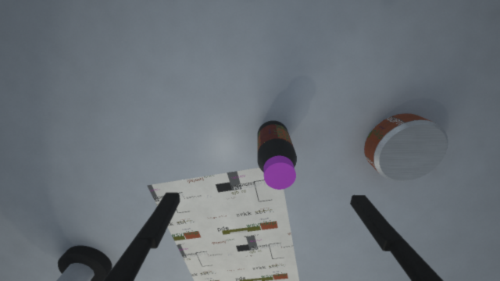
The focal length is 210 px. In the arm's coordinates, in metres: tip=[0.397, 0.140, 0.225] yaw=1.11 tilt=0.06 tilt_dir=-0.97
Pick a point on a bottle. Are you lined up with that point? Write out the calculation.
Bottle: pixel (276, 154)
Spot straight below the gripper: (260, 114)
Gap right in the image ≈ 0.014 m
Gap up in the image ≈ -0.015 m
Image right, in the arm's axes = (cos(yaw), sin(yaw)) = (cos(1.11), sin(1.11)) = (0.445, 0.896)
Image up, in the arm's axes = (-sin(yaw), cos(yaw)) = (-0.896, 0.445)
Move = gap right · image right + gap up · image up = 0.014 · (0.445, 0.896) + (-0.015) · (-0.896, 0.445) = (0.020, 0.006) m
New position = tip + move = (0.397, 0.140) + (0.020, 0.006) = (0.417, 0.146) m
Distance to move = √(0.020² + 0.006²) = 0.021 m
Lined up (within 0.02 m)? 0.021 ≥ 0.02, so no
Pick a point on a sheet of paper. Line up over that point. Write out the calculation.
Sheet of paper: pixel (231, 227)
Spot straight below the gripper: (260, 114)
Gap right in the image ≈ -0.044 m
Gap up in the image ≈ -0.205 m
Image right, in the arm's axes = (cos(yaw), sin(yaw)) = (cos(1.11), sin(1.11)) = (0.445, 0.896)
Image up, in the arm's axes = (-sin(yaw), cos(yaw)) = (-0.896, 0.445)
Move = gap right · image right + gap up · image up = -0.044 · (0.445, 0.896) + (-0.205) · (-0.896, 0.445) = (0.164, -0.131) m
New position = tip + move = (0.397, 0.140) + (0.164, -0.131) = (0.561, 0.009) m
Distance to move = √(0.164² + (-0.131)²) = 0.210 m
Already lined up (within 0.02 m)? 0.210 ≥ 0.02, so no
